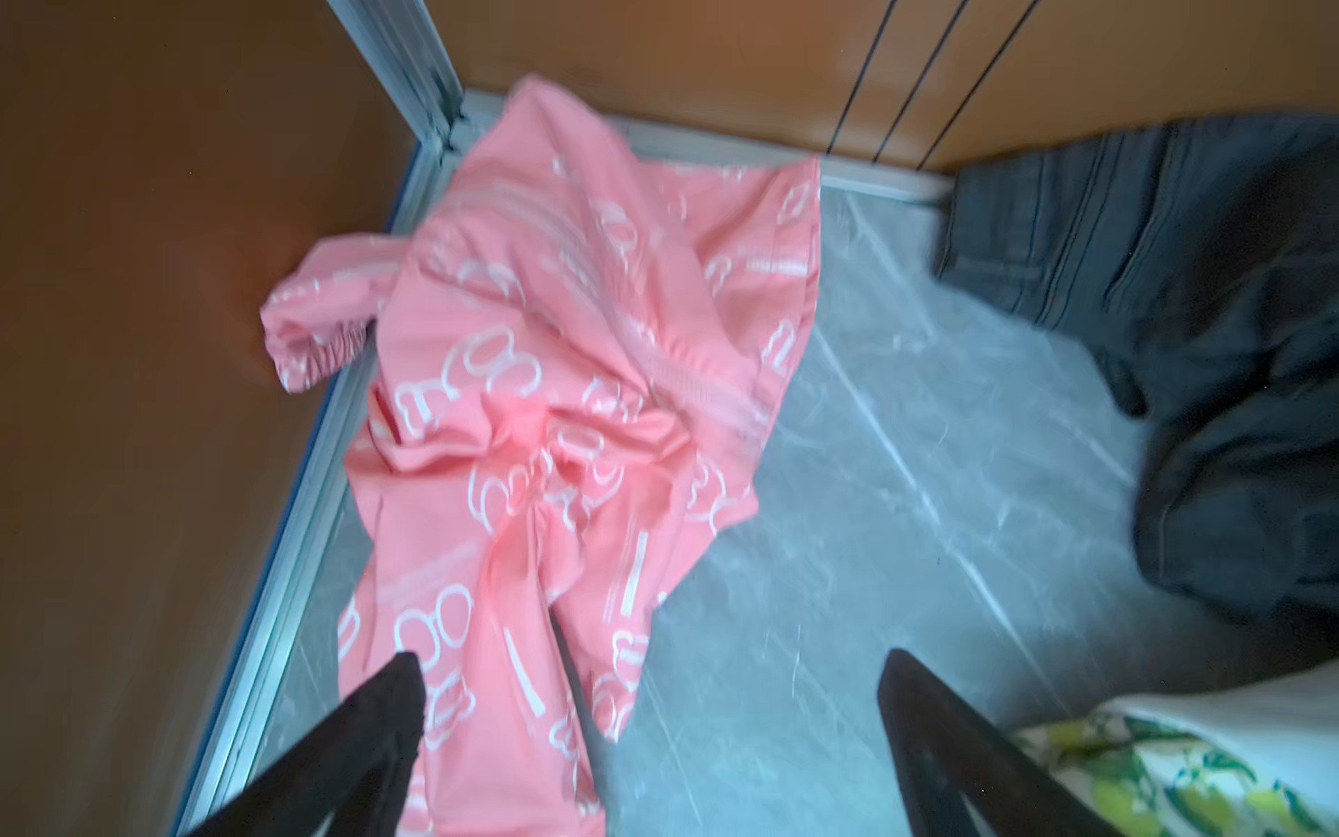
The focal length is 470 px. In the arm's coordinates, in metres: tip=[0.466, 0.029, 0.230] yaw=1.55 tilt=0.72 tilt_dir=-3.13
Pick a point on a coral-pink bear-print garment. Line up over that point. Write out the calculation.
Coral-pink bear-print garment: at (551, 405)
Where the gripper would land: (663, 593)
Error right in the image ≈ -0.056 m
Error up in the image ≈ 0.090 m
Image right, in the arm's axes = (cos(yaw), sin(yaw)) = (cos(1.55), sin(1.55)) = (0.021, 1.000)
Image up, in the arm's axes = (-sin(yaw), cos(yaw)) = (-1.000, 0.021)
Move = error right × image right + error up × image up = -0.056 × (0.021, 1.000) + 0.090 × (-1.000, 0.021) = (-0.091, -0.054) m
Goal = tip + move = (0.466, 0.029) + (-0.091, -0.054) = (0.375, -0.025) m
Length of the move = √((-0.091)² + (-0.054)²) = 0.106 m
Lined up already (within 0.02 m)? 0.106 ≥ 0.02, so no
